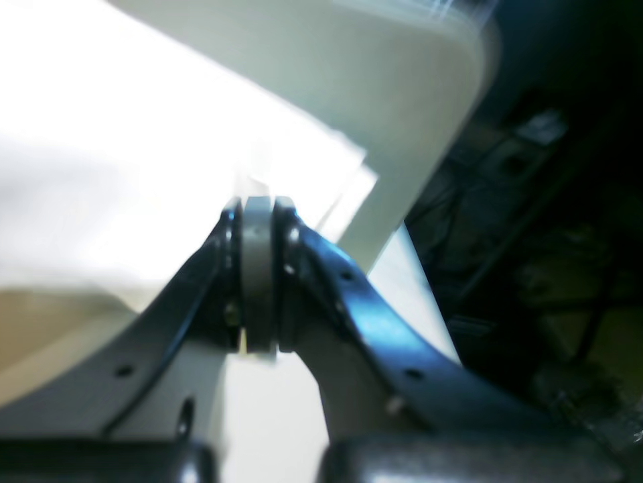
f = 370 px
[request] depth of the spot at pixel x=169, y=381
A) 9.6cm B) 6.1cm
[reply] B
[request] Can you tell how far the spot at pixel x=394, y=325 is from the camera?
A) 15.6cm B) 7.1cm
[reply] B
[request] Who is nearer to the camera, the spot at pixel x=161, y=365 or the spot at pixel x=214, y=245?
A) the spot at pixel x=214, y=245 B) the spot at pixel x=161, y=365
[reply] B
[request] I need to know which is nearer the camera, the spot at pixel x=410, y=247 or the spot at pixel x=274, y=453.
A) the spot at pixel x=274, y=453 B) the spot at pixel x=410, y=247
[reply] A
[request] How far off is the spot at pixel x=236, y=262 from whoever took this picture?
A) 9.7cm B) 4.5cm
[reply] A
